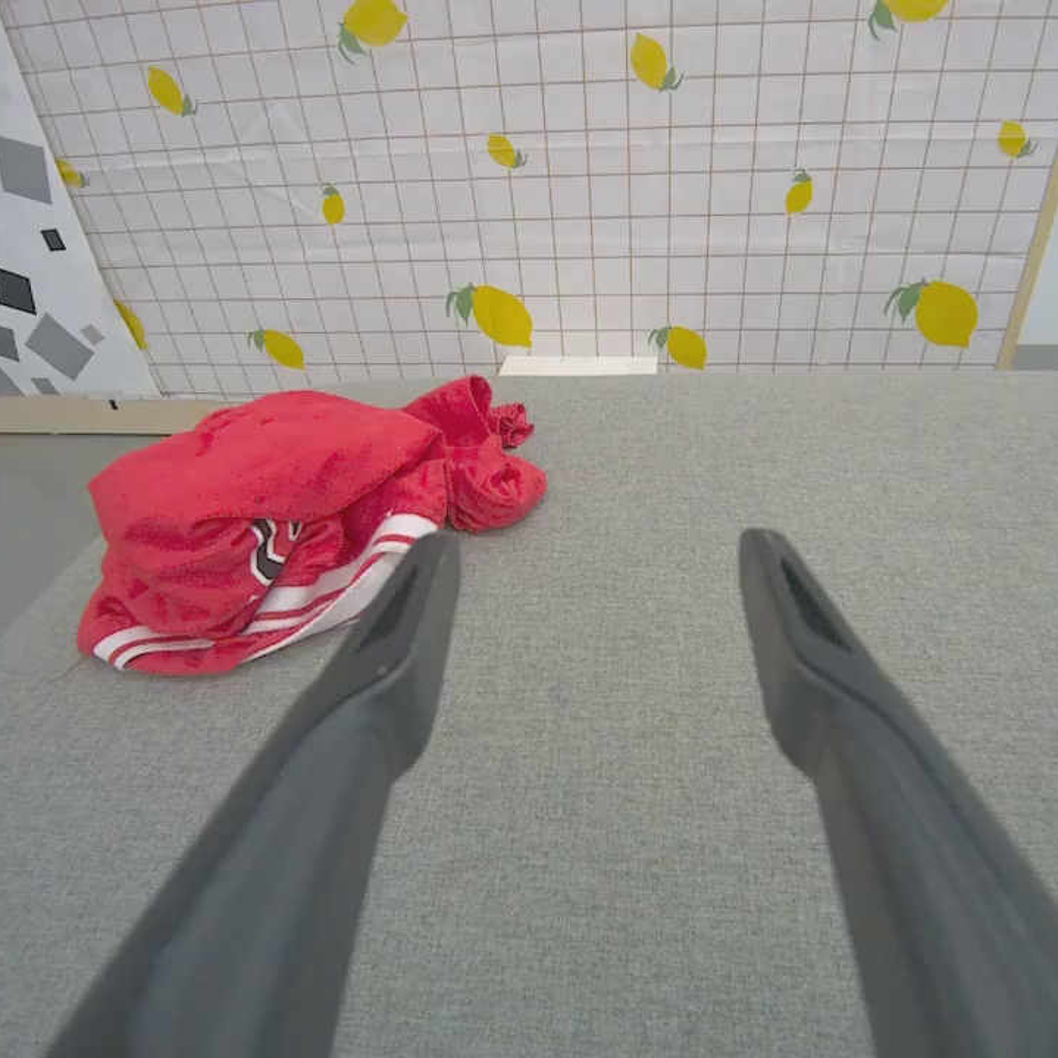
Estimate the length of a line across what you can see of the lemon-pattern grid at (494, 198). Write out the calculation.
Real size ≈ 122.4 cm
Edge pixels: (74, 198), (1042, 198)
Apparent size = 1042 - 74 = 968 px
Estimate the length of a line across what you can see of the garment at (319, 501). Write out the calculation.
Real size ≈ 22.4 cm
Edge pixels: (94, 592), (525, 419)
Apparent size = sqrt((525 - 94)^2 + (592 - 419)^2) = 464 px
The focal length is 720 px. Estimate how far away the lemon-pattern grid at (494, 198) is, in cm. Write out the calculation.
Depth = focal length * real size / apparent size = 720 * 122.4 / 968 = 91.0 cm
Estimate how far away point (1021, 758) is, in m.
0.23
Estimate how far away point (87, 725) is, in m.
0.28
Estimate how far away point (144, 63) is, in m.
0.83
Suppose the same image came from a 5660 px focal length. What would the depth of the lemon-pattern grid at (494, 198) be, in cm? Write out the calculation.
Depth = focal length * real size / apparent size = 5660 * 122.4 / 968 = 715.7 cm
